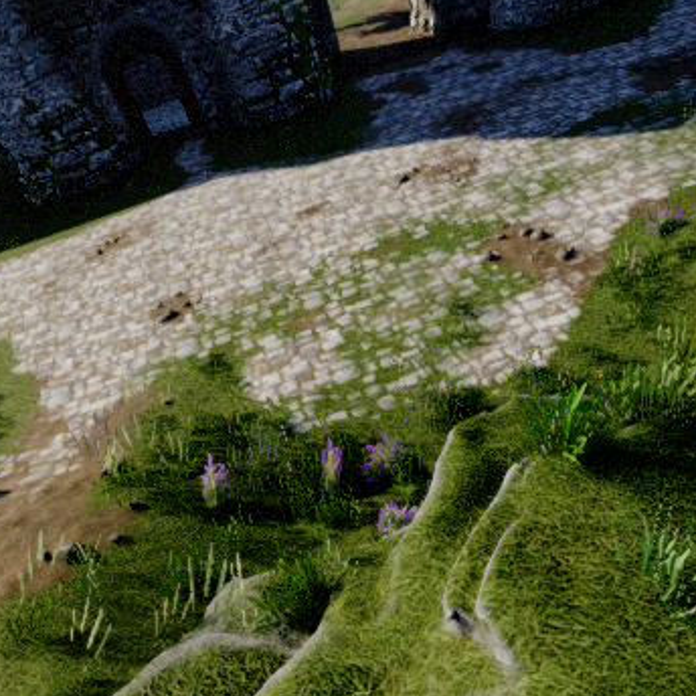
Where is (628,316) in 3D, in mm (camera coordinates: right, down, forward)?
(4540, -436, 10446)

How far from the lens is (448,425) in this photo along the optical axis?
9.88 m

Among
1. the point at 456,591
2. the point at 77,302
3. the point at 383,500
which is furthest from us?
the point at 77,302

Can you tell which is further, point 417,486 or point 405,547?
point 417,486

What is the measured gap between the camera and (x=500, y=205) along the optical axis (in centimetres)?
1495

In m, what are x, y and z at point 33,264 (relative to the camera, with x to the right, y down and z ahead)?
(-9.11, -2.24, 19.90)

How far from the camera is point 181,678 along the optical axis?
5.08 meters

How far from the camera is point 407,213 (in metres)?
15.9

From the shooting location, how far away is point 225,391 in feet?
38.6

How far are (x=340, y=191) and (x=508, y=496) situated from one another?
13.9 metres

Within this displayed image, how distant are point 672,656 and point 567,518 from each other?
1.31m

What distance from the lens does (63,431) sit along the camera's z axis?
12410mm

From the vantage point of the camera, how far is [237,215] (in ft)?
61.1

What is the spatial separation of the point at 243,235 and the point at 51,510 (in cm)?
981

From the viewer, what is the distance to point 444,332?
11517 millimetres

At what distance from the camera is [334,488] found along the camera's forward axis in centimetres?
918

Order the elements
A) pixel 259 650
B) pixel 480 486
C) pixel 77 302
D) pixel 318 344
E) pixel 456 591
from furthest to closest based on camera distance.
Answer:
1. pixel 77 302
2. pixel 318 344
3. pixel 480 486
4. pixel 259 650
5. pixel 456 591

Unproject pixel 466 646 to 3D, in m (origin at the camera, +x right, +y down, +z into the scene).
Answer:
(0.85, 2.16, 4.35)

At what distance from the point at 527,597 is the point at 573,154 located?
1391 centimetres

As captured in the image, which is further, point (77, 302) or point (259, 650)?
point (77, 302)

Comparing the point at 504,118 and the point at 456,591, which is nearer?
the point at 456,591

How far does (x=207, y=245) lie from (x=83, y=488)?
29.5 ft

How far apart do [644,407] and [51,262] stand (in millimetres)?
17794
